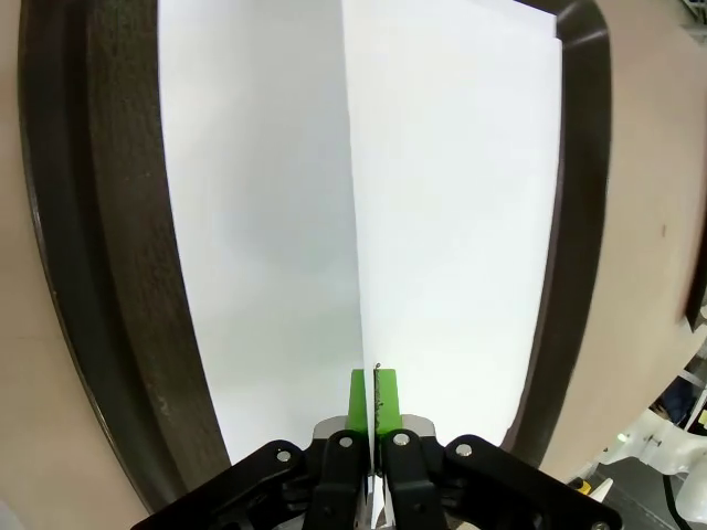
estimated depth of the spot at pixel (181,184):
13.5 cm
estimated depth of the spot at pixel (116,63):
11.0 cm
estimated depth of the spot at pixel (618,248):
30.0 cm
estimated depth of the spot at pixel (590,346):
32.8 cm
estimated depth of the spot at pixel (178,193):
13.5 cm
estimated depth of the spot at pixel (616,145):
25.7 cm
